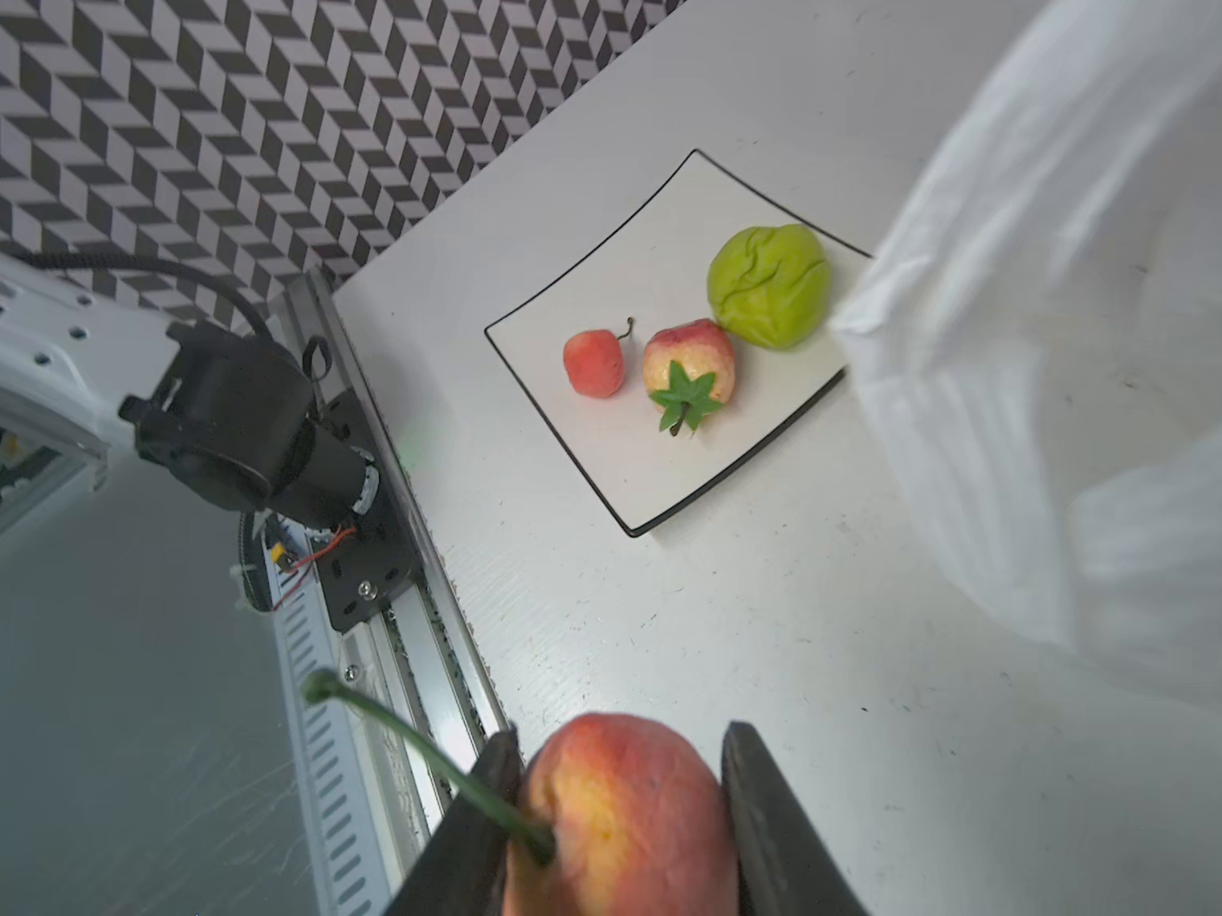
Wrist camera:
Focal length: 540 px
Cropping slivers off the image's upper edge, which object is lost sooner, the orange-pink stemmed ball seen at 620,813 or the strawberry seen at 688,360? the strawberry
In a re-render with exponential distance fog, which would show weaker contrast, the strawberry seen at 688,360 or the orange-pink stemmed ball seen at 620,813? the strawberry
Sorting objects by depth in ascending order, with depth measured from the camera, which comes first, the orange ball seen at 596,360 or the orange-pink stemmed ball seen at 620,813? the orange-pink stemmed ball
